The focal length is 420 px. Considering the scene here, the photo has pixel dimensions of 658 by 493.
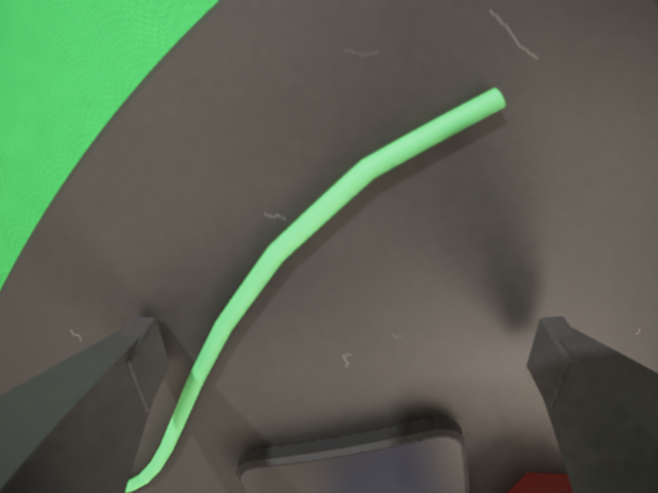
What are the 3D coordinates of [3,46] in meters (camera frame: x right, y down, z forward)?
(-0.794, -0.476, 0.729)

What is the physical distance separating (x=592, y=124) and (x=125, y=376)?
0.408 ft

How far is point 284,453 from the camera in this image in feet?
0.403

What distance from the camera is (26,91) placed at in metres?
0.782

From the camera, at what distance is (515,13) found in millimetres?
74

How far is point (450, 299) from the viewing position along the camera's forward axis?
10.4cm

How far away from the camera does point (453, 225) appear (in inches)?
3.75

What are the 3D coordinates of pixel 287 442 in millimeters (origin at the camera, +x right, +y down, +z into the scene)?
(-14, 64, 128)

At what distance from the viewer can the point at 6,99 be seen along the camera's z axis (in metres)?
0.785

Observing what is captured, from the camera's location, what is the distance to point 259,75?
0.265 ft

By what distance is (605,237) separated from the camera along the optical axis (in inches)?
3.80

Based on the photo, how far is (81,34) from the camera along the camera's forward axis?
737 millimetres

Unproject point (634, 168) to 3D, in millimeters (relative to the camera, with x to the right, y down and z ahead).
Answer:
(79, -20, 88)

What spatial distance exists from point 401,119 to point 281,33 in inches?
1.21
